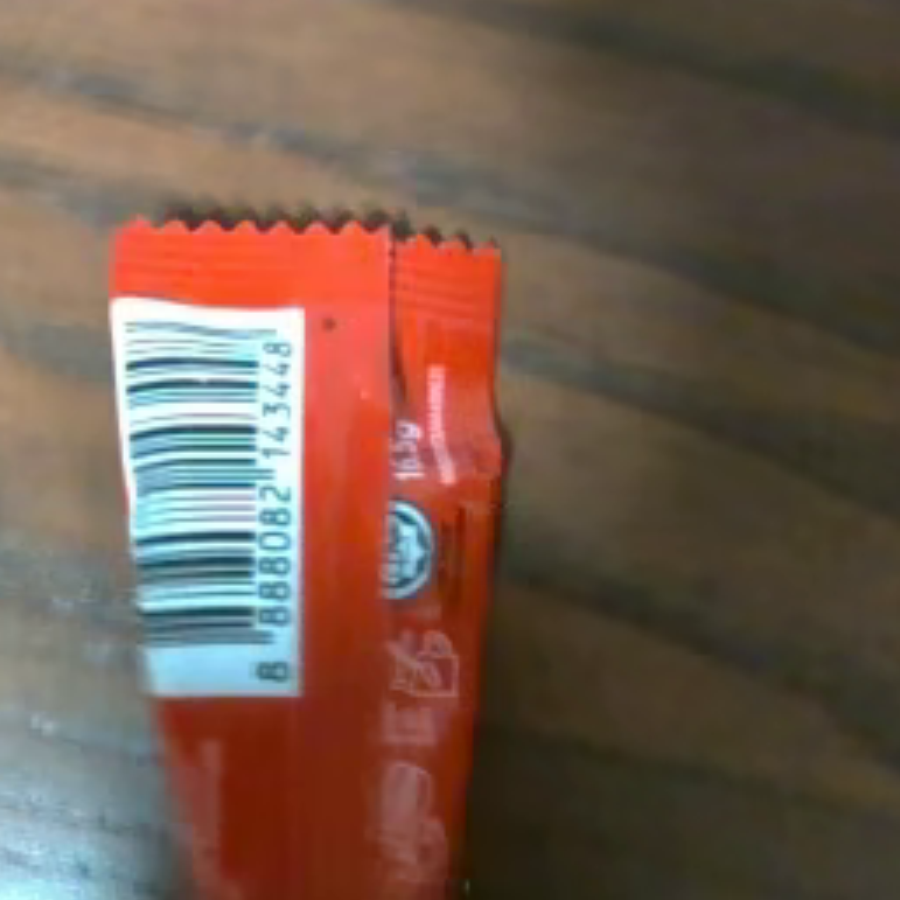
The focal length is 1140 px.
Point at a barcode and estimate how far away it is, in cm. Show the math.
Location: (208, 355)
Edges: (208, 309), (208, 695)
Span in the image = 695 − 309 = 386 px
Actual span ≈ 3.3 cm
Distance = focal length × actual span ÷ span in the image = 1140 × 3.3 ÷ 386 = 9.7 cm
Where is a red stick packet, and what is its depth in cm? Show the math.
Location: (299, 334)
Edges: (162, 733), (471, 733)
Span in the image = 471 − 162 = 309 px
Actual span ≈ 2.6 cm
Distance = focal length × actual span ÷ span in the image = 1140 × 2.6 ÷ 309 = 9.6 cm
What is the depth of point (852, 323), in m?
0.10
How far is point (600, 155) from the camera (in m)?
0.10
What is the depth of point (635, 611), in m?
0.10
